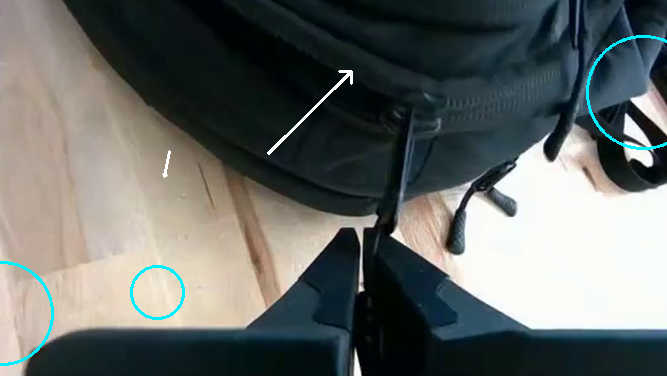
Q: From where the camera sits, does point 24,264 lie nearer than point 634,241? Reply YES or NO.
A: YES.
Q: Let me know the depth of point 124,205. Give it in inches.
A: Roughly 6.8 inches.
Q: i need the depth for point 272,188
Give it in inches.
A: Roughly 7.7 inches.
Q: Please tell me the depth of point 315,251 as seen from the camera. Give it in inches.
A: Roughly 8.2 inches.
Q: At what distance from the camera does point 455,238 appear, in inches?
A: Roughly 9.7 inches.
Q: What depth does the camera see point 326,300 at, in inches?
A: Roughly 2.6 inches.
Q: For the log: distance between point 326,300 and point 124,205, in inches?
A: Roughly 5.5 inches.
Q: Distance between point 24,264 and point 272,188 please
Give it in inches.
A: Roughly 4.1 inches.
